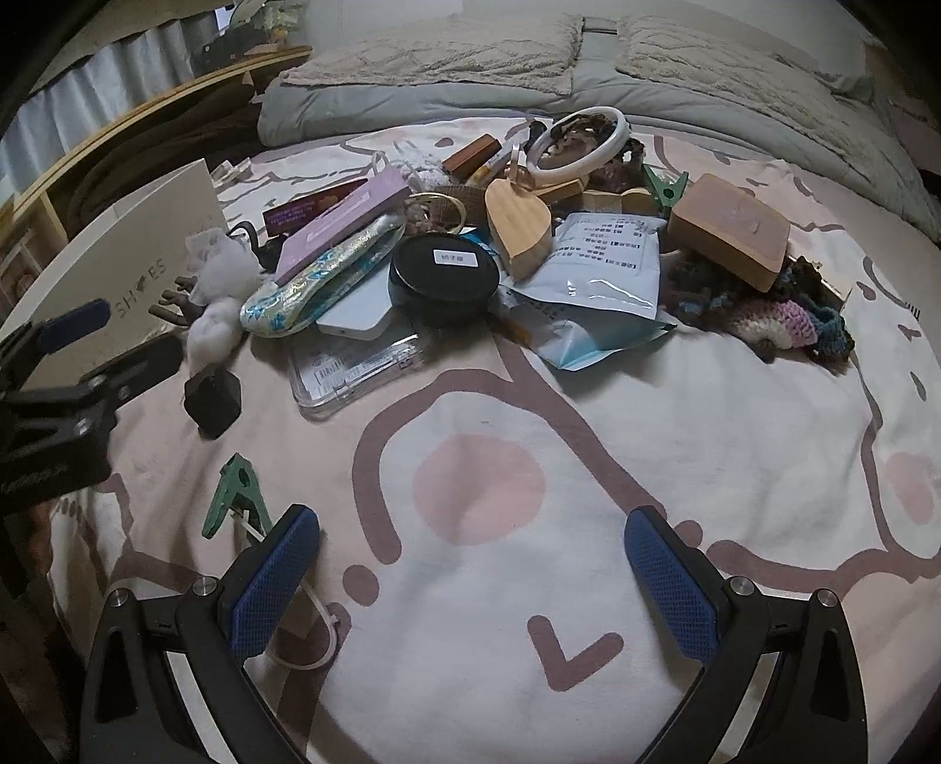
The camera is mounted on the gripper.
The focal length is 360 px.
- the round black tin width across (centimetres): 4.6
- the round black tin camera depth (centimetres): 14.6
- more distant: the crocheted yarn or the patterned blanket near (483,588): crocheted yarn
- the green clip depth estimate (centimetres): 10.8
